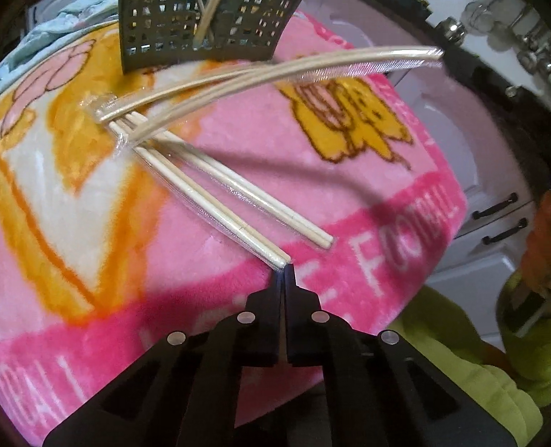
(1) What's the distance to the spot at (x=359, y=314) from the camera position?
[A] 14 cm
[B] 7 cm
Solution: [A]
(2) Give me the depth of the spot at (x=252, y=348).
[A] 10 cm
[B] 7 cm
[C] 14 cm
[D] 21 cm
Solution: [B]
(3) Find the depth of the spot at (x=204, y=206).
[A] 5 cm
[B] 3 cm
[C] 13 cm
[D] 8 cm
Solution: [C]
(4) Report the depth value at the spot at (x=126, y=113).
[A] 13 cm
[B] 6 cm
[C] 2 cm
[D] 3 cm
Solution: [A]
